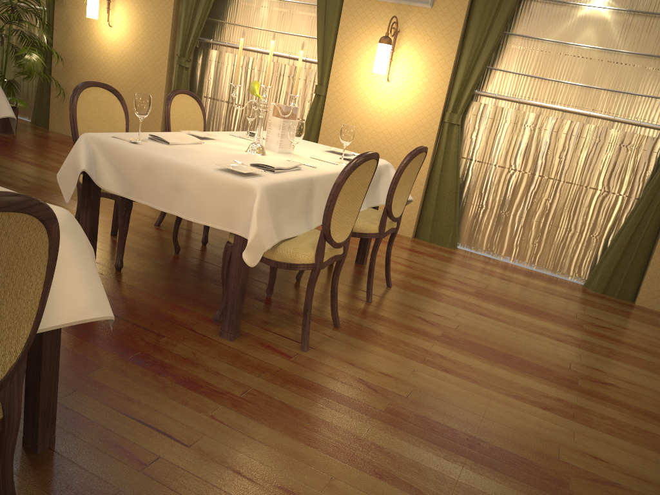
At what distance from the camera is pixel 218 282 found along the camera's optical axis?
328 cm

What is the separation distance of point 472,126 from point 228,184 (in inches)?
120

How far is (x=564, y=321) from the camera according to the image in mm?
3757

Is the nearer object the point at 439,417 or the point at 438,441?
the point at 438,441

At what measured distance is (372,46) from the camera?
4949 mm

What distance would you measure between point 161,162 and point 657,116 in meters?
3.76

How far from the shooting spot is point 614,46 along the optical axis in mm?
4390

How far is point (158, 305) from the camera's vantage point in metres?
2.85

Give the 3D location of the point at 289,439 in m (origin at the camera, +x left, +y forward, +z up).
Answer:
(0.14, 2.02, -0.68)

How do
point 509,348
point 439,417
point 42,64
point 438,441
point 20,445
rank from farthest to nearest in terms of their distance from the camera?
point 42,64 → point 509,348 → point 439,417 → point 438,441 → point 20,445

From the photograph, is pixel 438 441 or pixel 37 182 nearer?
pixel 438 441

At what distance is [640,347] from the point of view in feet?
11.7

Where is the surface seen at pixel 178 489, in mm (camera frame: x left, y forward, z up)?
(449, 1698, -719)

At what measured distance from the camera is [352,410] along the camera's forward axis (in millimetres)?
2276

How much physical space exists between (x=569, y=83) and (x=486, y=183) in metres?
1.01

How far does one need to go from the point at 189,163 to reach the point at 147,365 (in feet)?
2.93

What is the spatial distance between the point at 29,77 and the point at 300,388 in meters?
5.44

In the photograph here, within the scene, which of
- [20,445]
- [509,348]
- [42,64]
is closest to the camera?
[20,445]

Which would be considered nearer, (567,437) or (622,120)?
(567,437)

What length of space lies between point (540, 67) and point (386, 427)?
3.57 meters

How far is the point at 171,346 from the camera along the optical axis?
2490 millimetres

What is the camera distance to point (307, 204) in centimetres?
285

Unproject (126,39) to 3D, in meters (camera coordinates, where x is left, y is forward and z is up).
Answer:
(2.15, 6.04, 2.20)
